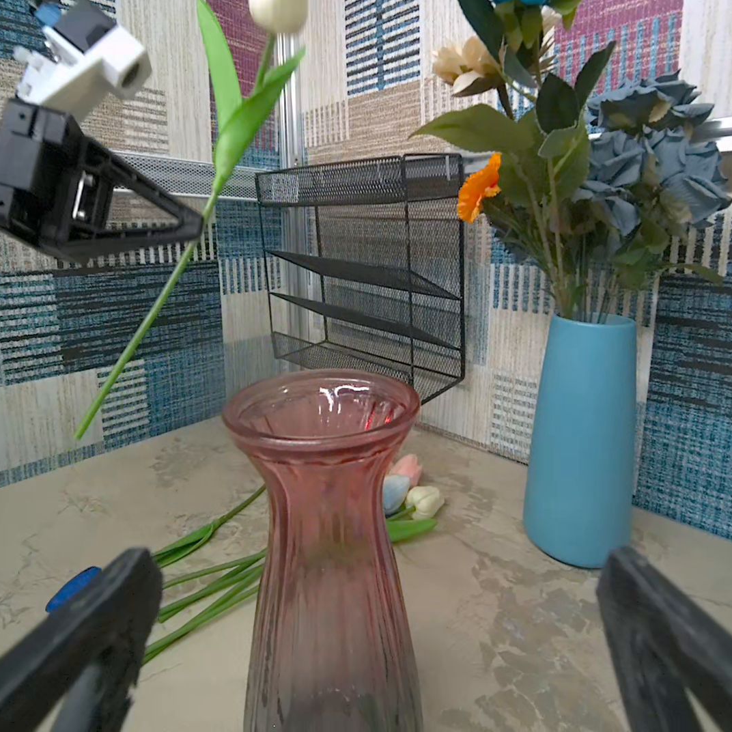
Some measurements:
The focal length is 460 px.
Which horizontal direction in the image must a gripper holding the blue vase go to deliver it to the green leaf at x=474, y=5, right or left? left
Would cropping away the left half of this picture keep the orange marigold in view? yes
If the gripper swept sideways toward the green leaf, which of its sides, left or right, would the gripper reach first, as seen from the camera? left
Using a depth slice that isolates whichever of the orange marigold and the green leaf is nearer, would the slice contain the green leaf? yes
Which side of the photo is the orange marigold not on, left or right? left
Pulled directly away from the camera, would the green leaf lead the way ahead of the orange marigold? no
